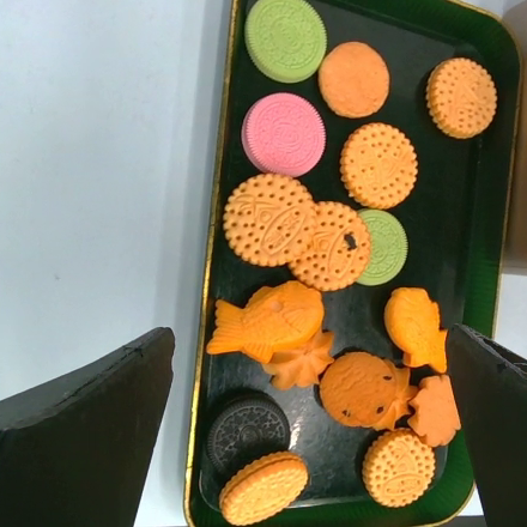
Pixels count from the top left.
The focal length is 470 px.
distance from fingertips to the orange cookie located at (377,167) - 15 cm
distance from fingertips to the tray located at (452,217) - 19 cm
